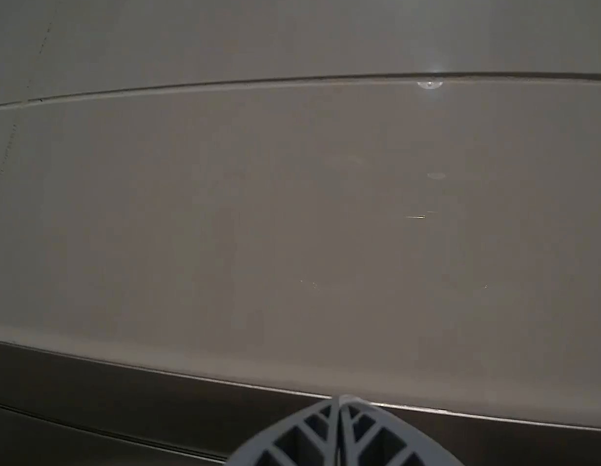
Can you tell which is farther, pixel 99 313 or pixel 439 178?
pixel 99 313

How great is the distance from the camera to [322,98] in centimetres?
18.9

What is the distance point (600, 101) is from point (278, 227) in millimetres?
124

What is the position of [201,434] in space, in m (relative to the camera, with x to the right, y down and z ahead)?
(-0.035, 0.069, 0.159)

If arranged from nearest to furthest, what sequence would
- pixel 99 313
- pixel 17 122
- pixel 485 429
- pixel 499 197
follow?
pixel 485 429 → pixel 499 197 → pixel 99 313 → pixel 17 122

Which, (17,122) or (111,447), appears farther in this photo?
(17,122)

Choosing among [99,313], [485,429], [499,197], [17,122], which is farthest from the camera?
[17,122]

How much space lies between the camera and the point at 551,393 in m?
0.13

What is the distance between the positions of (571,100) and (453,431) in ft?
0.40

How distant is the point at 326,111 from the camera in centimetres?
18.7

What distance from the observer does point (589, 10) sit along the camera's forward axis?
0.17m

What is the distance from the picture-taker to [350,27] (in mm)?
196

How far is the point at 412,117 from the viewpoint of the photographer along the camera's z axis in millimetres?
175

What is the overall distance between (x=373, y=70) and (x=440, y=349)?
0.11 m

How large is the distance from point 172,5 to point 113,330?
15.4 cm

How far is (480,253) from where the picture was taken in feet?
0.50

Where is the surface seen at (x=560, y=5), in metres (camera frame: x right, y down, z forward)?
(0.098, -0.089, 0.170)

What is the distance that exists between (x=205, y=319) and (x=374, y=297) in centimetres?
6.4

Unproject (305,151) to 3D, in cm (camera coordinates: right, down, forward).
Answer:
(0.2, -3.2, 18.5)

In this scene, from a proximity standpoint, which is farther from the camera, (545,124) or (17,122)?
(17,122)

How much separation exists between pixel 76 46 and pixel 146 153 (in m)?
0.09

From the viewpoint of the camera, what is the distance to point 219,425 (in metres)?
0.16

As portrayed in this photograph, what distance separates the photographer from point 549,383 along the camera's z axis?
5.32 inches
